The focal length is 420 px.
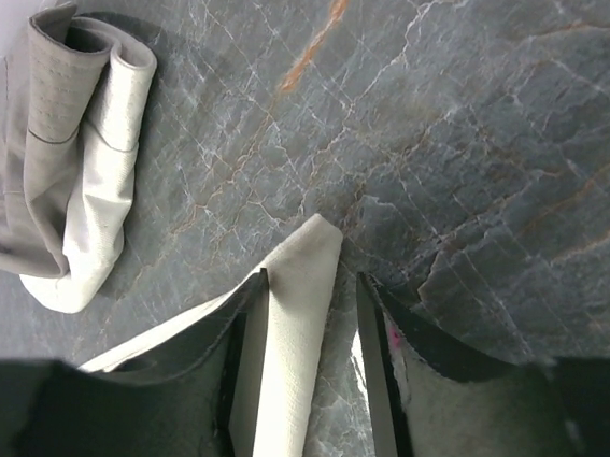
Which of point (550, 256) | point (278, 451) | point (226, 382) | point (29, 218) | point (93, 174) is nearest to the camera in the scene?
point (226, 382)

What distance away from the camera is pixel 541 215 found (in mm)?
112

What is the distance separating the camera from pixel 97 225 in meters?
0.249

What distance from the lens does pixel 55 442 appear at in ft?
0.115

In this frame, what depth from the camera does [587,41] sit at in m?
0.100

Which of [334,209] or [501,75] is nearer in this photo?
[501,75]

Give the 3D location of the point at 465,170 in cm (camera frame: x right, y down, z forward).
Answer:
(4.8, -1.7, 12.4)

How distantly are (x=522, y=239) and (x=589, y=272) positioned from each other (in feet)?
0.060

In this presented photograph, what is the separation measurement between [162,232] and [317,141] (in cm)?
12.5

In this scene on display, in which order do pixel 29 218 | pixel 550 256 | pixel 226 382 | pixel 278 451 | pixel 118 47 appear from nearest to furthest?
pixel 226 382
pixel 550 256
pixel 278 451
pixel 118 47
pixel 29 218

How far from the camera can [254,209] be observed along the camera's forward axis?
189 mm

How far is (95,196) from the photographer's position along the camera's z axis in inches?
9.63

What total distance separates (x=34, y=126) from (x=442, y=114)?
0.645 ft

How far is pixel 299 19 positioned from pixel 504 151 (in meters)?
0.091

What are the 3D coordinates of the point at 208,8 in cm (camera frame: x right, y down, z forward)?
(-4.4, -10.1, 19.1)

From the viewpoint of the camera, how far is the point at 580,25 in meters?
0.100

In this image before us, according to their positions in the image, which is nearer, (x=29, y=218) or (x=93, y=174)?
(x=93, y=174)

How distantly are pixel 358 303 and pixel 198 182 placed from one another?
0.362 ft

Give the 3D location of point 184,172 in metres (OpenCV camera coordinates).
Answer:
(-0.063, -0.029, 0.221)

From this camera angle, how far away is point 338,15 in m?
0.146

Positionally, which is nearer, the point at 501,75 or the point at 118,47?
the point at 501,75

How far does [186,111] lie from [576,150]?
17.3 centimetres

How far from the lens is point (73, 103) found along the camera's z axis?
0.695 ft
